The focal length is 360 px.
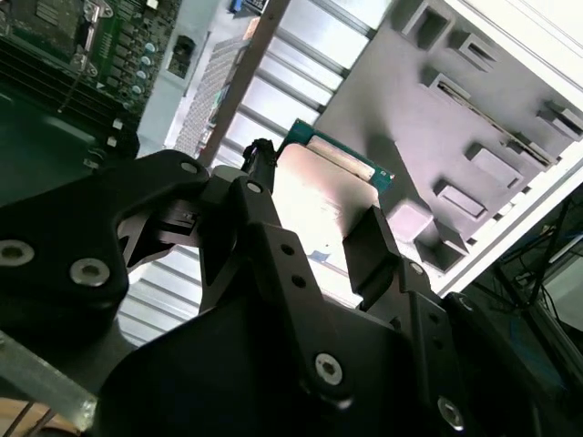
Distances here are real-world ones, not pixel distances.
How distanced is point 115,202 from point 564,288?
5.351ft

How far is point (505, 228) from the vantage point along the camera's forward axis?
1.334 feet

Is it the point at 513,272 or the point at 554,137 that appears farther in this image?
the point at 513,272

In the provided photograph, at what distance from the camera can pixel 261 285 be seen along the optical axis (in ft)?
0.268

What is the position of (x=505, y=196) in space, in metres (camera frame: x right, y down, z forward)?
(0.227, -0.021, 0.379)

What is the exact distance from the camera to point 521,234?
40.9 centimetres

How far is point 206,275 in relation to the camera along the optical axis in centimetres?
10.9

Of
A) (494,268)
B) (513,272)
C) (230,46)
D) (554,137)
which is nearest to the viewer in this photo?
(230,46)

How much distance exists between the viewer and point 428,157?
36.6cm

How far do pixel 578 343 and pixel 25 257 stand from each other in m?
2.027

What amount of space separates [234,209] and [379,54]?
0.276 m

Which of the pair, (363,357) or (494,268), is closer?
(363,357)

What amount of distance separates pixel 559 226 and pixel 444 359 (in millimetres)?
1394

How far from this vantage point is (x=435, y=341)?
0.288ft

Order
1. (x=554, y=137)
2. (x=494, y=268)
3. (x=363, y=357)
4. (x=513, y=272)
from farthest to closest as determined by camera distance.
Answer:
(x=513, y=272)
(x=494, y=268)
(x=554, y=137)
(x=363, y=357)

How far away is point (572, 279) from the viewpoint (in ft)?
4.205

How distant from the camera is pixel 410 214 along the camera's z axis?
0.793ft

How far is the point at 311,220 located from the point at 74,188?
0.093 metres

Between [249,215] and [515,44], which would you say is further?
[515,44]

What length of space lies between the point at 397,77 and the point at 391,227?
0.160m

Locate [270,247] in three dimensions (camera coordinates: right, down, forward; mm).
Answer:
(-5, 8, 86)

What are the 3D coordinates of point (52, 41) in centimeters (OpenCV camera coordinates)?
(-21.4, -15.7, 32.1)

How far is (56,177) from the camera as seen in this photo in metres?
0.300
